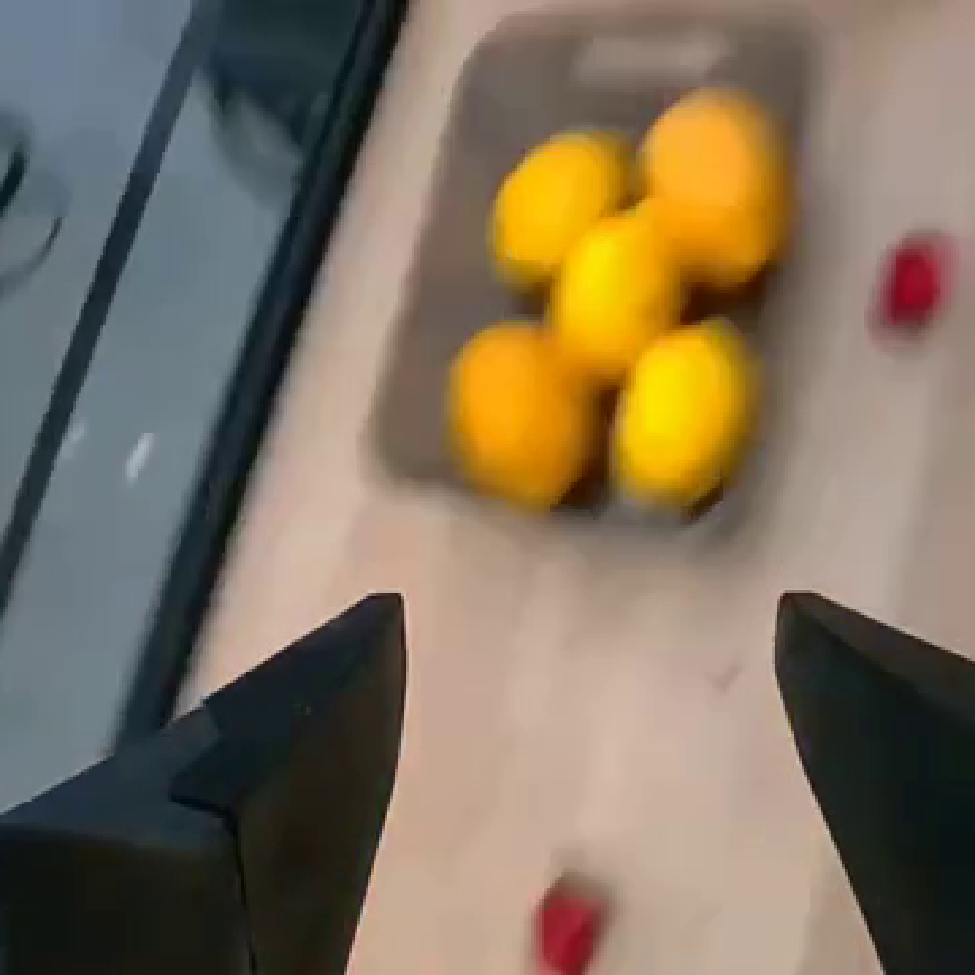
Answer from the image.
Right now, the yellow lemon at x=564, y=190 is 11.3in from the gripper tips.
